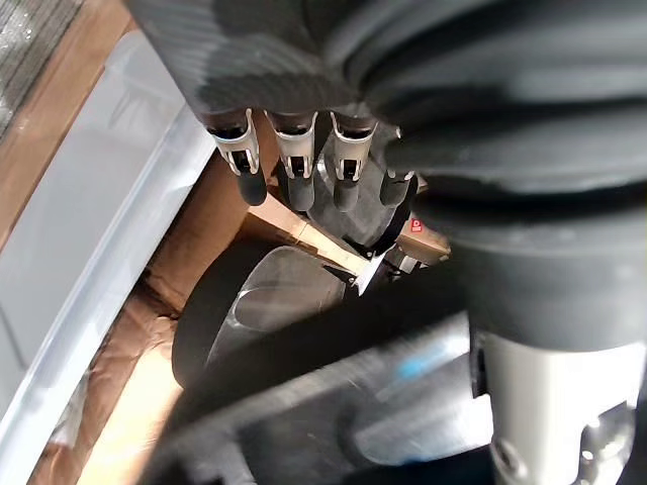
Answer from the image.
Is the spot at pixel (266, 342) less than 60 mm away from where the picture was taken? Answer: No.
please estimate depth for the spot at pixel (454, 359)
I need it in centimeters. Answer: 9.5 cm.
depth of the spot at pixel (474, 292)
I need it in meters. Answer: 0.063 m.
